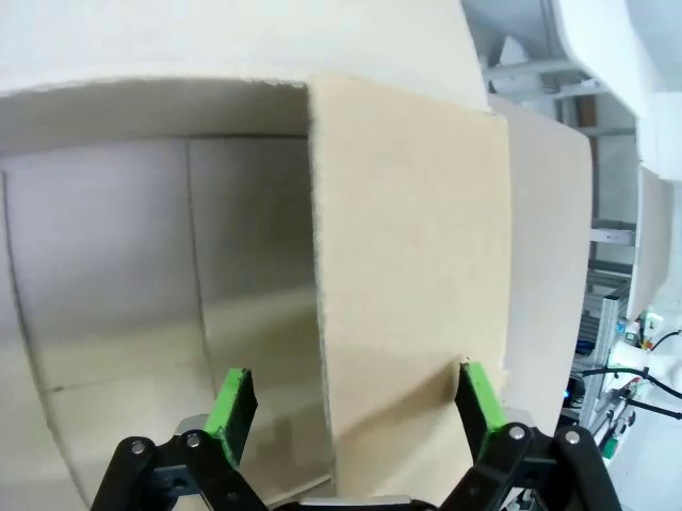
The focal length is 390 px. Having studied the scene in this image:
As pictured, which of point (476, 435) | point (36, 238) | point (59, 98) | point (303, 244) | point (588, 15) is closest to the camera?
point (59, 98)

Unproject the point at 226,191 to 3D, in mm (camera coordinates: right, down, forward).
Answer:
(-63, -40, 197)

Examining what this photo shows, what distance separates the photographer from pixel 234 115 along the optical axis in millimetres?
147

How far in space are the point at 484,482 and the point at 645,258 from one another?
1.554 metres

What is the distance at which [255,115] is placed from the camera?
0.152 meters

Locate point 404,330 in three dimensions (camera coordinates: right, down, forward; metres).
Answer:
(0.020, 0.021, 0.123)

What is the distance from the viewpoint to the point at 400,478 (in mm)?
135

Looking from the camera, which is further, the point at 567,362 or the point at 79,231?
the point at 567,362

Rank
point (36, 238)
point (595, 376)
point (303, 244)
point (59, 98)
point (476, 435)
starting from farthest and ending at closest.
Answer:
point (595, 376)
point (303, 244)
point (36, 238)
point (476, 435)
point (59, 98)

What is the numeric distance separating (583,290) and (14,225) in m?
0.647

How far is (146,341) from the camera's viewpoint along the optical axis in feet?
0.604

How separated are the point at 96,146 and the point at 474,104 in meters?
0.184

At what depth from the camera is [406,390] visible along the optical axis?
128mm

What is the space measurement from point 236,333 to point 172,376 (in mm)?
45

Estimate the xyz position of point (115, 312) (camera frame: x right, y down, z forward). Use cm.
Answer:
(-11.8, 2.4, 17.3)

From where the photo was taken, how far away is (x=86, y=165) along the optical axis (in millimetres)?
155

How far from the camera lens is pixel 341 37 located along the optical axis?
12.3 cm

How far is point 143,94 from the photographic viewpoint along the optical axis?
0.100m

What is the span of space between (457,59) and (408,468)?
18.1 centimetres

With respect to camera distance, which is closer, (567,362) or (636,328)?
(567,362)

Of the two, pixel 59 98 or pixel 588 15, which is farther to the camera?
pixel 588 15

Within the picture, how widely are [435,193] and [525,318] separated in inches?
13.53

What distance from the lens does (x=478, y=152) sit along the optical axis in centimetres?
14.6
